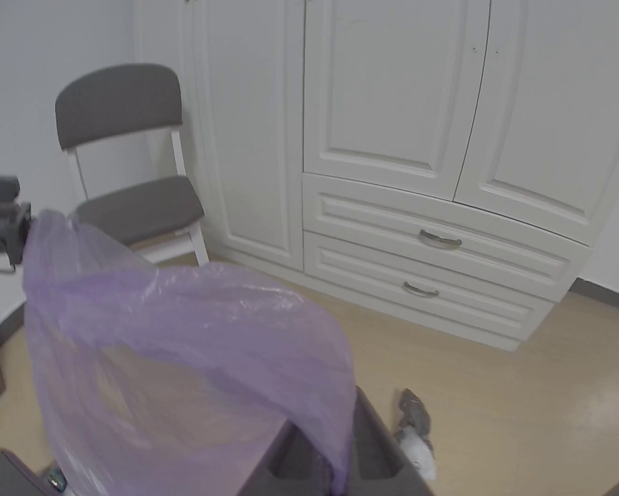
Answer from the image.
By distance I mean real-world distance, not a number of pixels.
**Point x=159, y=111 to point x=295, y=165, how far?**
446 mm

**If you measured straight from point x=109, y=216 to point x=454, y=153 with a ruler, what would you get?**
783 mm

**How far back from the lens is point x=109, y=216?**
461 mm

